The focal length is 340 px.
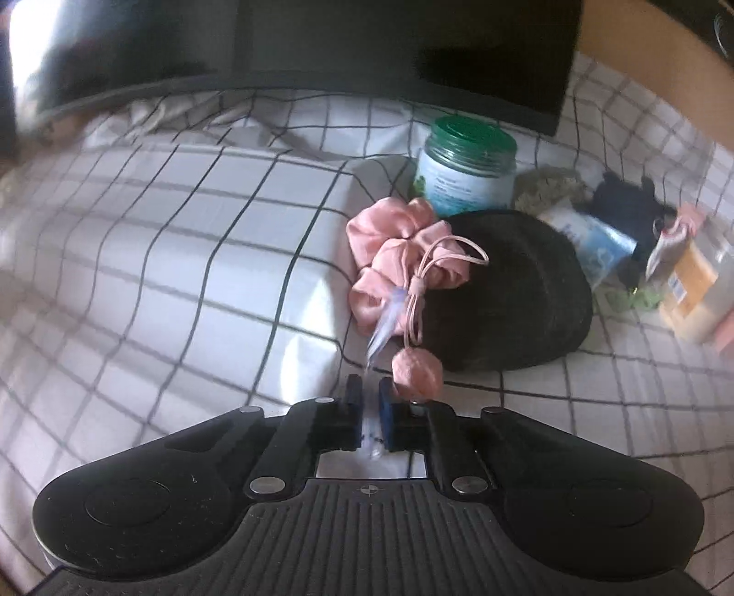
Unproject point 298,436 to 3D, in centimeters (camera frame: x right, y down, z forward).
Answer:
(-1.7, 3.3, 7.8)

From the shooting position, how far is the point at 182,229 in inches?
7.59

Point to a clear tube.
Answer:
(382, 328)

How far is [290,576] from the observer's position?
1.46 inches

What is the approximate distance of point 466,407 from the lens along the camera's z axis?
16.3cm

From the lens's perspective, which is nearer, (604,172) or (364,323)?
(364,323)

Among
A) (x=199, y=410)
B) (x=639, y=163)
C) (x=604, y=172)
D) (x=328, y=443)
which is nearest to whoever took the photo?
(x=328, y=443)

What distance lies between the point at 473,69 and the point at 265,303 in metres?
0.233

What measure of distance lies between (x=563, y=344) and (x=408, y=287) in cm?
10.1

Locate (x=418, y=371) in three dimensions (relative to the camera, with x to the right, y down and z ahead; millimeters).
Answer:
(21, 31, 146)

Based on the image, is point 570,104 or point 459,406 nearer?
point 459,406

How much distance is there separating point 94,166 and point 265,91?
209mm

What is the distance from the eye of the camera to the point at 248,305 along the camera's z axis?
0.585 feet

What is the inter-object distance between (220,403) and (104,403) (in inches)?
2.94

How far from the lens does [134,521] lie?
0.040 meters

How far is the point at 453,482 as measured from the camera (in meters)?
0.061

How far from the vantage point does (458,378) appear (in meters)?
0.176

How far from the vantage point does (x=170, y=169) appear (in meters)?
0.222
